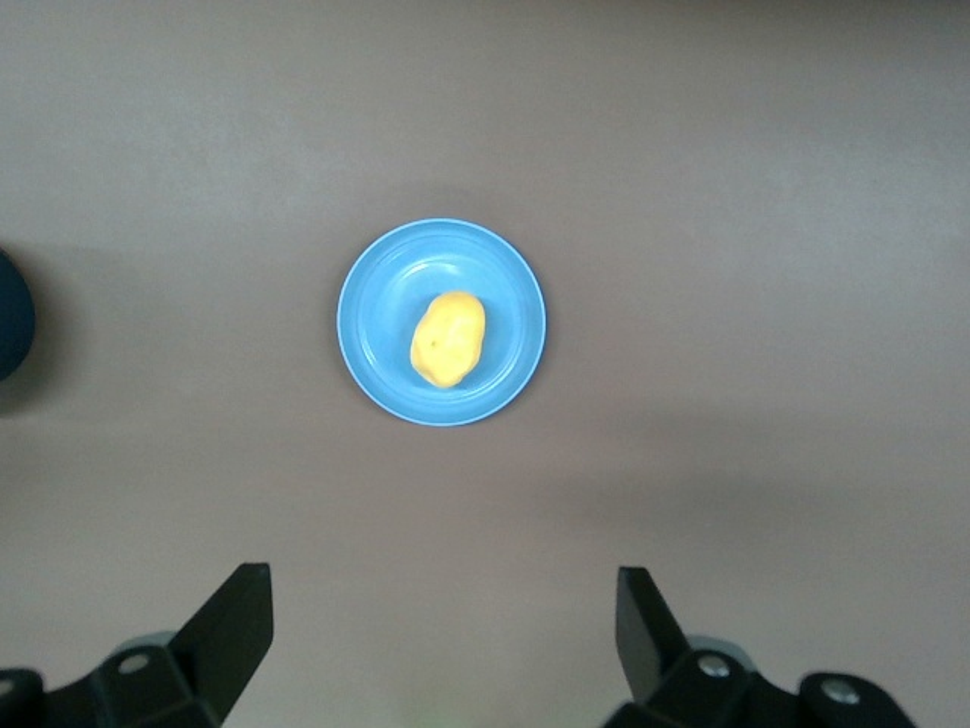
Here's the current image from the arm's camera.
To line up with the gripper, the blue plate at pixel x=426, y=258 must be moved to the right in this image.
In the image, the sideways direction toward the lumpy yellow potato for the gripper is left.
